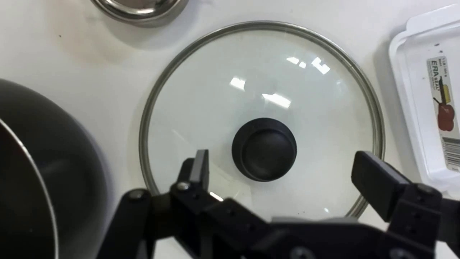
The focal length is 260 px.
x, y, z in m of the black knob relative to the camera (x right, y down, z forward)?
(0.031, 0.015, 0.238)
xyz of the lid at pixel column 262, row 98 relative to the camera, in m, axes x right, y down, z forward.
(0.035, -0.034, 0.281)
